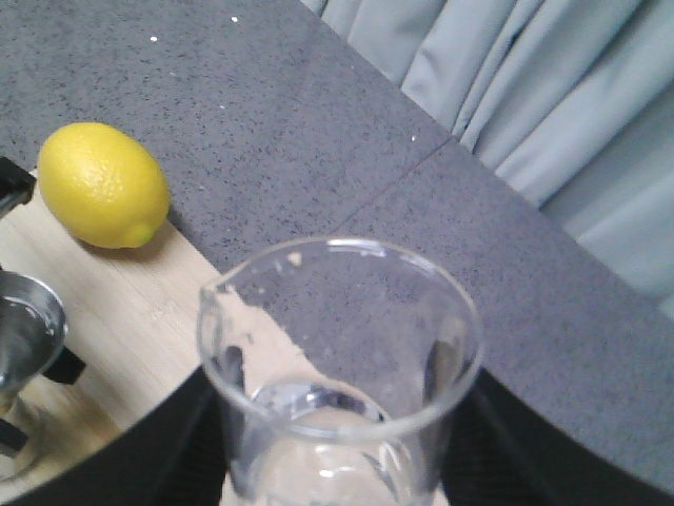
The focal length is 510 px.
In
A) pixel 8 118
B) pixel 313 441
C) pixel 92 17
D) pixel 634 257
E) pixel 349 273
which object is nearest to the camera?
pixel 313 441

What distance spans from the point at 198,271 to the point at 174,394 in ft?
0.848

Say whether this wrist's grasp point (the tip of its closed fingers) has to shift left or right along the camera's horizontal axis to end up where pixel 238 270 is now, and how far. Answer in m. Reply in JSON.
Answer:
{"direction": "left", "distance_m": 0.022}

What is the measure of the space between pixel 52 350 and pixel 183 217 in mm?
208

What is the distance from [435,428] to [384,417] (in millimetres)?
38

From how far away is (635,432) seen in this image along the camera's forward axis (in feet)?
1.391

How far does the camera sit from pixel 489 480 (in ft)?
0.265

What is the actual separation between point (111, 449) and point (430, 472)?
0.061 meters

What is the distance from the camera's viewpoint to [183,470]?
75 millimetres

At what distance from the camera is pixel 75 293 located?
0.306 metres

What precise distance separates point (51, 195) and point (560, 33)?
1.318 feet

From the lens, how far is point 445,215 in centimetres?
48.3

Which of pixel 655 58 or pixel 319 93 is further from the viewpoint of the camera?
pixel 319 93

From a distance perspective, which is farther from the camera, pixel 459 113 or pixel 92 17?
pixel 459 113

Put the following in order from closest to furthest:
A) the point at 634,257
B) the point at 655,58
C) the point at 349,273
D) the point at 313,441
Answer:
the point at 313,441, the point at 349,273, the point at 655,58, the point at 634,257

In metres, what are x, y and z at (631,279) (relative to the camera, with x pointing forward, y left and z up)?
(0.523, -0.292, -0.038)

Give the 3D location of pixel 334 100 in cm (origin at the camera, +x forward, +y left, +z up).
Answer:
(51.4, 0.7, 14.0)

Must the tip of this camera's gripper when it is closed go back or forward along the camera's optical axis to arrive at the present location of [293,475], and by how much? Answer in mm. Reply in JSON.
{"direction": "back", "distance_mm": 19}

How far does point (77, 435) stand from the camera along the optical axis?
27.0 centimetres

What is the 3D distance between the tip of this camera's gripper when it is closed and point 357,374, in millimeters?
11

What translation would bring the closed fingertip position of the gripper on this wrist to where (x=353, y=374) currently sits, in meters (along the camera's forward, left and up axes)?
(0.011, -0.002, -0.001)

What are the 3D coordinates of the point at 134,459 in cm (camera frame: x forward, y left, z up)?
(7.1, 2.8, -3.0)

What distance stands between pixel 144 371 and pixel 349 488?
0.754 ft

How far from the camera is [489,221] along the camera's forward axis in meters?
0.500

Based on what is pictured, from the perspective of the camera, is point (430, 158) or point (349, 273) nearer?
point (349, 273)

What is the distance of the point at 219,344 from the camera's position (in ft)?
0.332

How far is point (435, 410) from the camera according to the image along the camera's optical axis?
8.6cm
